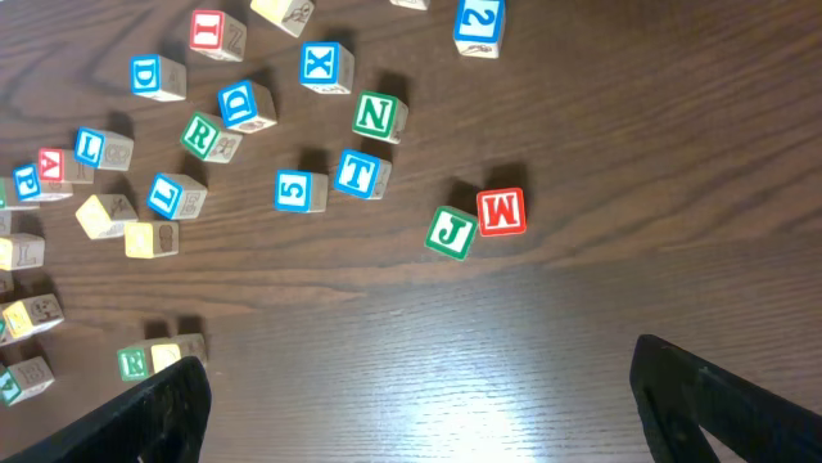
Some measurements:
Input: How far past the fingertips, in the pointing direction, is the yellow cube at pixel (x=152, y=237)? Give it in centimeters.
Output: about 24.8cm
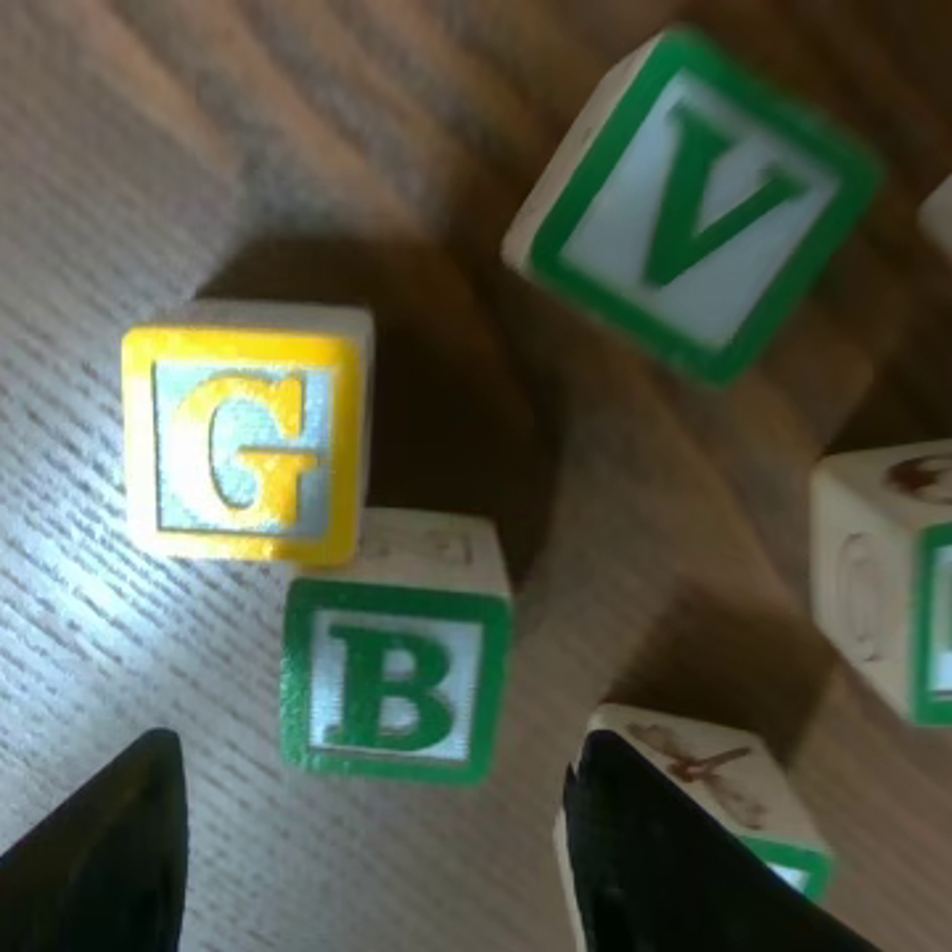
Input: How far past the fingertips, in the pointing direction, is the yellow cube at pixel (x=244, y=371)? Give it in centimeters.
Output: about 3.0cm
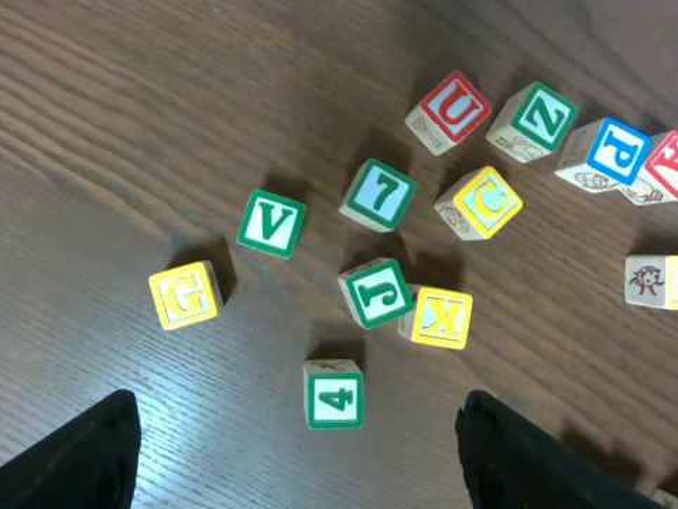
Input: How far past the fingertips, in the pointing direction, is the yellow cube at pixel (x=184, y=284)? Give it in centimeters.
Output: about 13.8cm
